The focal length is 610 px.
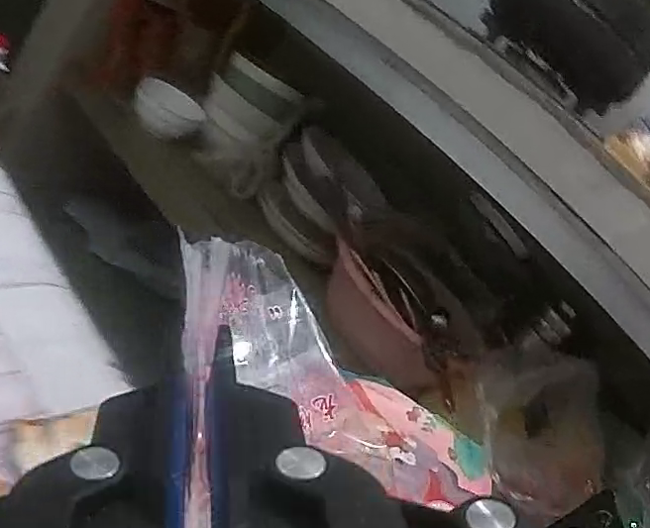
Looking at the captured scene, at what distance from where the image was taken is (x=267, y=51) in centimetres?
125.3

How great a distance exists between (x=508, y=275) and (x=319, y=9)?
559 millimetres

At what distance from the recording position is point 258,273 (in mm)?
139

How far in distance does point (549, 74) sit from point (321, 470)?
0.80m

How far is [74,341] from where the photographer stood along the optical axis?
355mm

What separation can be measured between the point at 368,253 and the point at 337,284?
72 mm

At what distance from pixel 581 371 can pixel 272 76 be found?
667mm

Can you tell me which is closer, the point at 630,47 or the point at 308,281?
the point at 630,47

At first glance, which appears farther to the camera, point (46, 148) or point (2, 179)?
point (46, 148)

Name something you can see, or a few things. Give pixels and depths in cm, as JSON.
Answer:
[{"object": "grey kitchen counter", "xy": [395, 4], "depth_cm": 62.1}]

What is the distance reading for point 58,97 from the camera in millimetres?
1026

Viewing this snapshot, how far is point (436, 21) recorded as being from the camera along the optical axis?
23.71 inches

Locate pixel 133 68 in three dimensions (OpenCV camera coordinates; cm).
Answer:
(-33.3, -34.5, 99.9)

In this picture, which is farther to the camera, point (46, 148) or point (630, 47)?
point (46, 148)

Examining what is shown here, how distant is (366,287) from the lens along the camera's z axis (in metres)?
0.79

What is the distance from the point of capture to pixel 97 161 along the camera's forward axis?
1222 mm

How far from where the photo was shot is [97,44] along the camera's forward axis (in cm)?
98.5

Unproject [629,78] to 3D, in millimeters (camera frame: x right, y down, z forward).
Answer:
(423, -231, 726)
